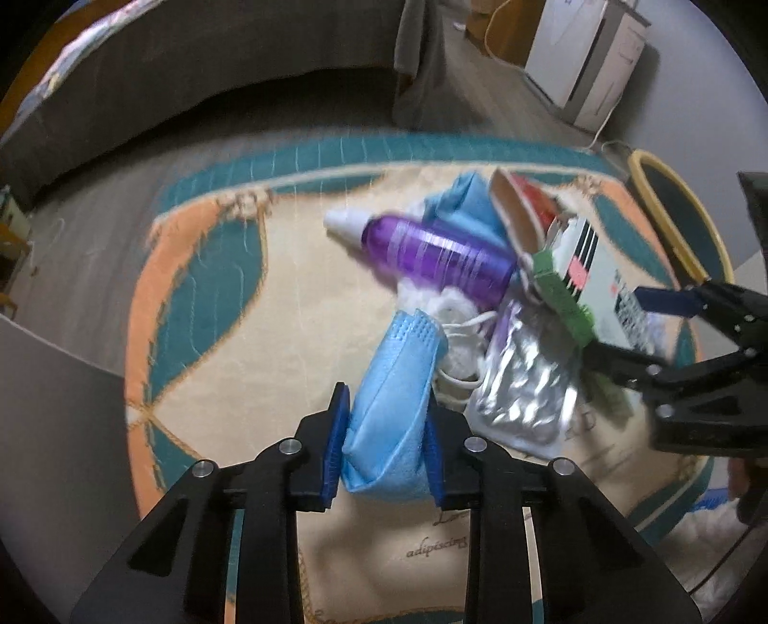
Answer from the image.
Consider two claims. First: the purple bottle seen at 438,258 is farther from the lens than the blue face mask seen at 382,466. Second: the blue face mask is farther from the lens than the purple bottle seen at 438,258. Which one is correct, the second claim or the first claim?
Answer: The first claim.
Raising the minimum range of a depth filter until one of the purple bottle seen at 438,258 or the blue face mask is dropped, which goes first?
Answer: The blue face mask.
